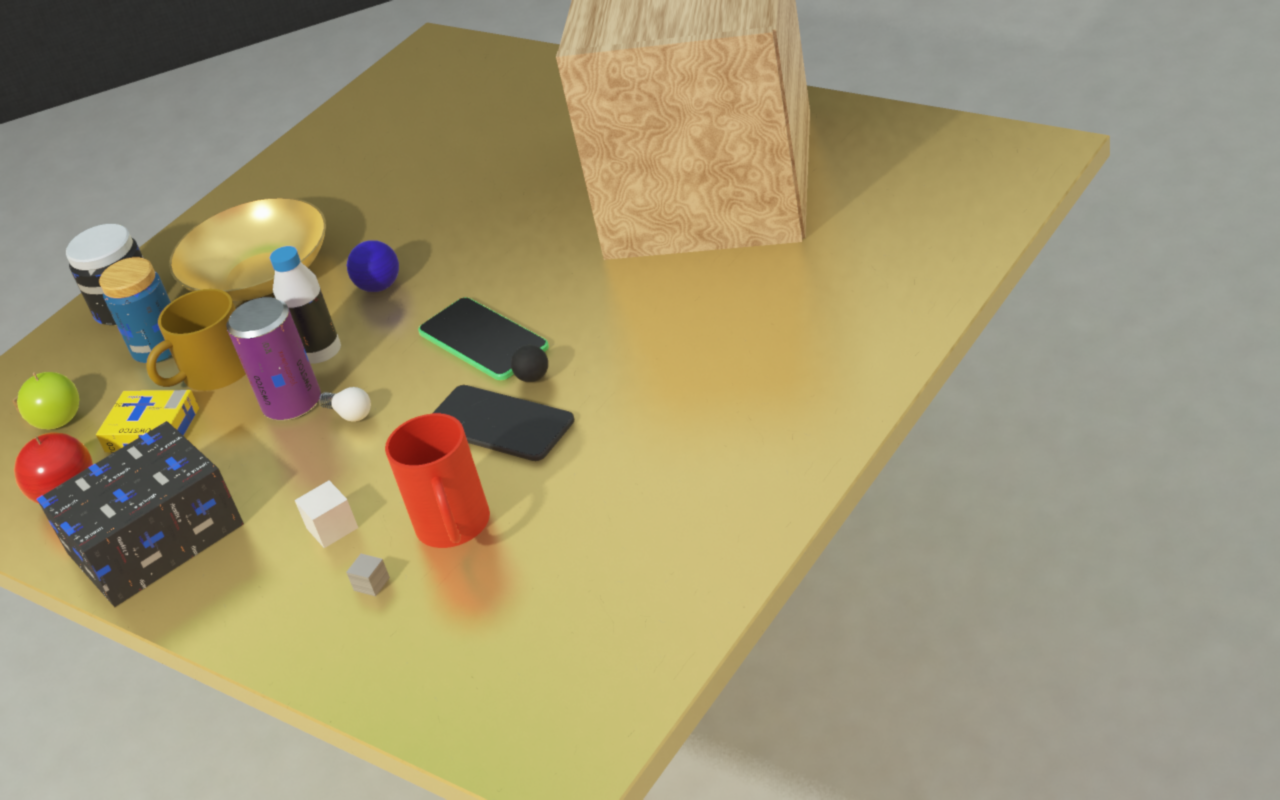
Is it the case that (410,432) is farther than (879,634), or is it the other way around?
(879,634)

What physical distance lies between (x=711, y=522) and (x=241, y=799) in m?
1.081

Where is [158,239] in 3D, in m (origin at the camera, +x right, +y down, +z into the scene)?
(-0.611, -0.204, 2.137)

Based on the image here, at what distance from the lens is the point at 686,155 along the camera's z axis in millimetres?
1824

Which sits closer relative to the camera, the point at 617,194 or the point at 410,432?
the point at 410,432

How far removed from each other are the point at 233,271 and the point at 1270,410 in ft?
5.077

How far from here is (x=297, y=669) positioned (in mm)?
1520

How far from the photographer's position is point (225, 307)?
6.196 feet

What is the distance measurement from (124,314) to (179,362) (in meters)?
0.089

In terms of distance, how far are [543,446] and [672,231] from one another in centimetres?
34.2

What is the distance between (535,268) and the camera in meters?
1.937

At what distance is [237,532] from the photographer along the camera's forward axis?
66.06 inches

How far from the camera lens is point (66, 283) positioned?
3.458 m

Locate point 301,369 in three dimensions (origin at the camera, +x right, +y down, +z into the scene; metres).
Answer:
(-0.357, -0.032, 1.776)

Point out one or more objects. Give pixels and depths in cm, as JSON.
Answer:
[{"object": "phone", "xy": [479, 336], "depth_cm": 184.2}, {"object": "ball", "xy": [529, 363], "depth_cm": 175.0}]

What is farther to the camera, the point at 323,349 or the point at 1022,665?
the point at 1022,665

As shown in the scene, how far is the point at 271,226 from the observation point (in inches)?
81.64

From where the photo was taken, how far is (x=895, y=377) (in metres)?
1.679
